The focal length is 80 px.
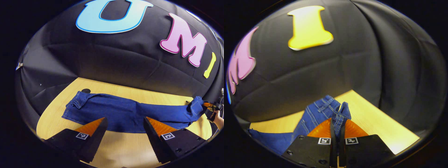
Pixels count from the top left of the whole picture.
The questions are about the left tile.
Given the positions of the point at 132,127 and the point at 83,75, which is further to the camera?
the point at 83,75

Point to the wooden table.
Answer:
[125,147]

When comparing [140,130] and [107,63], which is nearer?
[140,130]

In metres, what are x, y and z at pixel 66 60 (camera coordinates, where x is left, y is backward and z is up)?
(0.298, -0.384, 0.167)

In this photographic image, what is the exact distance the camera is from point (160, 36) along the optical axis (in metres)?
0.20

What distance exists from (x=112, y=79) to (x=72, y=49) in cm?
32.5

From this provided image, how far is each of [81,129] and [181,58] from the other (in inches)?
19.03

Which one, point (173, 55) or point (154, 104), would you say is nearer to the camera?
point (173, 55)

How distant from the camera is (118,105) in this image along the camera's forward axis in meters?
0.33

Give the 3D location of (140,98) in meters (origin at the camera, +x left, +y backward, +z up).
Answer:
(-0.167, -0.418, -0.099)

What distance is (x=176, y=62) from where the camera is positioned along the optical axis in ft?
0.87

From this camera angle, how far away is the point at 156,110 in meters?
0.30

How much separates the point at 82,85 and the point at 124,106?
30.5 centimetres

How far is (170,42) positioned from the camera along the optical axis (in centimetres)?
20.0

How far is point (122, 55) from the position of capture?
0.32 meters

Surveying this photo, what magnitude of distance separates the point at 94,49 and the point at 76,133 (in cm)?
35.4

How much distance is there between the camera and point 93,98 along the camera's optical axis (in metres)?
0.34

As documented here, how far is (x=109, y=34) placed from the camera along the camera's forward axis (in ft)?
0.79
